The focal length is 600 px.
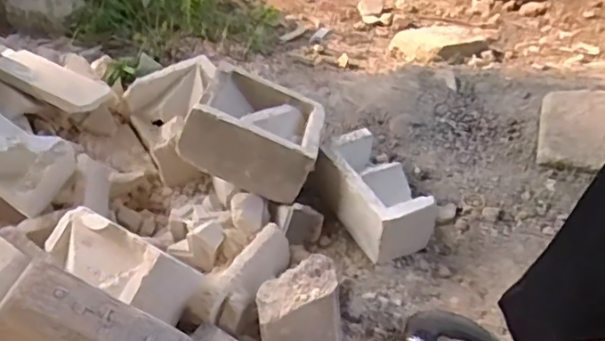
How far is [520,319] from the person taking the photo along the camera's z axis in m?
0.583

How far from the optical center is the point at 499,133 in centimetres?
113.4

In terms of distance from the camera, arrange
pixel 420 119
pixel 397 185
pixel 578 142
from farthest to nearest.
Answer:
pixel 420 119 → pixel 578 142 → pixel 397 185

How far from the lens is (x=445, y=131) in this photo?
1.149 meters

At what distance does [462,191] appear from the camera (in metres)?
1.008

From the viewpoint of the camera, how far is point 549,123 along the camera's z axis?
106.0cm

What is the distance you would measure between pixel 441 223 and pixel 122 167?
0.567 metres

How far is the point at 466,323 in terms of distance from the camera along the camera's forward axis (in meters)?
0.812

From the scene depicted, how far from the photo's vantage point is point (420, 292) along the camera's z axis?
34.59 inches

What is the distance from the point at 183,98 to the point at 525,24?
1.216 meters

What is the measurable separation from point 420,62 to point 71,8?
87.0cm

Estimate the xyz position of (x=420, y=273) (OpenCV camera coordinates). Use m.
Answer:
(0.179, 0.157, 0.901)

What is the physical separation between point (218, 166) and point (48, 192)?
0.258m

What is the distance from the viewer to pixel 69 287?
43.1cm

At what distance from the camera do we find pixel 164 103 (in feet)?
3.742

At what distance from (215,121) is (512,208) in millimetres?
493

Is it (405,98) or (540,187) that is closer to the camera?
(540,187)

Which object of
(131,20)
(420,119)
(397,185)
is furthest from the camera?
(131,20)

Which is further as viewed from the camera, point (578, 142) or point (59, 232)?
point (578, 142)

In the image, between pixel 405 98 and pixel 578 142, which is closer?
pixel 578 142

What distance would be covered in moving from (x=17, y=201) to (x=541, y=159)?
858 mm

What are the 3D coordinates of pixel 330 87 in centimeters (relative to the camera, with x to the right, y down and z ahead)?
(5.8, -17.2, 125.5)

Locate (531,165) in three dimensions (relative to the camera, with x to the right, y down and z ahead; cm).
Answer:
(39.4, -0.9, 103.2)
